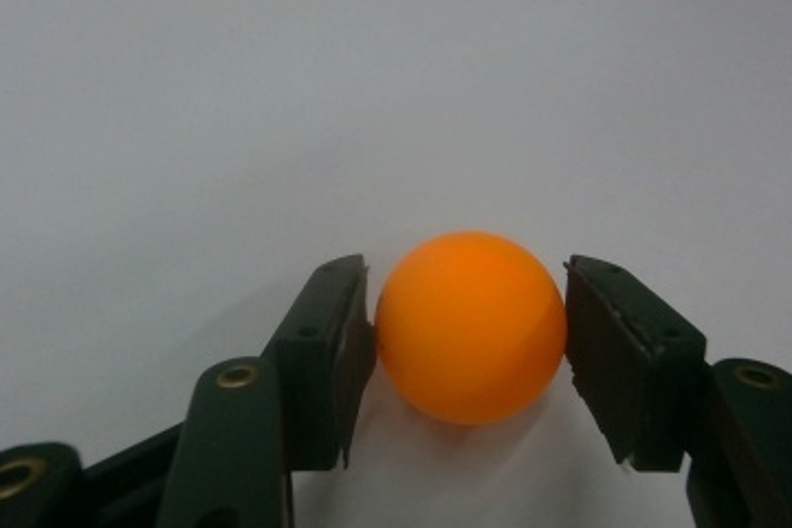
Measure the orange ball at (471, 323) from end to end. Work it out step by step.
Actual span ≈ 3.4 cm
Opposite edges: (471, 232), (471, 423)
Span in pixels = 423 - 232 = 191 px
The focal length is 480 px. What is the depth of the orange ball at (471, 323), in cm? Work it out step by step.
Distance from the camera = focal length · actual span / span in pixels = 480 · 3.4 / 191 = 8.5 cm
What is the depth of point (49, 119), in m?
0.143
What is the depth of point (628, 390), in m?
0.070
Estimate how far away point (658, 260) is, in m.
0.150
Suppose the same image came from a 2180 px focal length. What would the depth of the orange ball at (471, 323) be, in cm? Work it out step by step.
Distance from the camera = focal length · actual span / span in pixels = 2180 · 3.4 / 191 = 38.8 cm
